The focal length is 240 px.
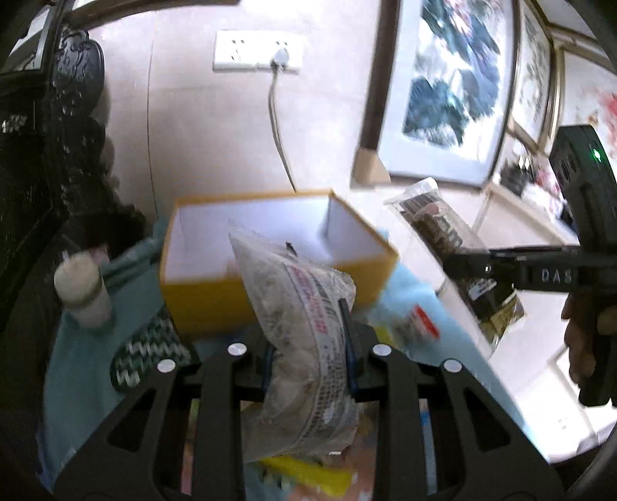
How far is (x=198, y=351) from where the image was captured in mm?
280

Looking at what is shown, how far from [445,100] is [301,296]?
705 millimetres

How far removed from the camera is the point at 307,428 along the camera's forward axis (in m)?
0.07

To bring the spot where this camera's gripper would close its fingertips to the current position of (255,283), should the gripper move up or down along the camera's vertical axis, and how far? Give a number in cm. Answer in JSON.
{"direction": "up", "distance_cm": 2.1}

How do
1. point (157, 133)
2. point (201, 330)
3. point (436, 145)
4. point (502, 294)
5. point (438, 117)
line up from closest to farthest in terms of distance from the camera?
point (502, 294), point (201, 330), point (157, 133), point (438, 117), point (436, 145)

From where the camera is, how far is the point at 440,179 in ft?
2.17

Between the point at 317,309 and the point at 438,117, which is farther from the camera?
the point at 438,117

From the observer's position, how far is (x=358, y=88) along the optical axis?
0.44 metres

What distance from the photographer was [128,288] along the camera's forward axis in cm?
32.9

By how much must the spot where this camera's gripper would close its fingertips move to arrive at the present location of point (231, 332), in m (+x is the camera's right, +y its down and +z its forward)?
(-0.107, 0.088, 0.176)

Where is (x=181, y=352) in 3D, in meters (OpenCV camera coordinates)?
(-0.175, 0.149, 0.271)

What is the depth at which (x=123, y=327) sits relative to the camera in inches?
10.76

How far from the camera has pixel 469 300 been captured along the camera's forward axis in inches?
5.68

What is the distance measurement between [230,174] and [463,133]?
70.8 centimetres

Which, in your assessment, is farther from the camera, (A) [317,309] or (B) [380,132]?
(B) [380,132]

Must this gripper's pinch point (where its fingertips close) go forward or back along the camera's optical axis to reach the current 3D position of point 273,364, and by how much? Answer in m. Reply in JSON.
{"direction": "back", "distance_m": 0.052}

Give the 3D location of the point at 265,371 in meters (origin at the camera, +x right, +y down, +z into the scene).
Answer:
(-0.014, 0.042, 0.070)

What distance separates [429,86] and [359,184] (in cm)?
34.4

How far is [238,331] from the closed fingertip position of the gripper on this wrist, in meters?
0.22

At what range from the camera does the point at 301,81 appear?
15.80 inches

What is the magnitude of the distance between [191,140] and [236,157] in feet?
0.34

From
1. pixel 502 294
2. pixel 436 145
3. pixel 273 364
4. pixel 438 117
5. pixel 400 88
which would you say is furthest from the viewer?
pixel 436 145

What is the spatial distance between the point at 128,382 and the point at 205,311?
162 millimetres

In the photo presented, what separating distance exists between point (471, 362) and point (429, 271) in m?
0.78

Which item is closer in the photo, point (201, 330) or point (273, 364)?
point (273, 364)

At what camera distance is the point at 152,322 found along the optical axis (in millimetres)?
298

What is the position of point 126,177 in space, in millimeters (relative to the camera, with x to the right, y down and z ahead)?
(-382, -145, 376)
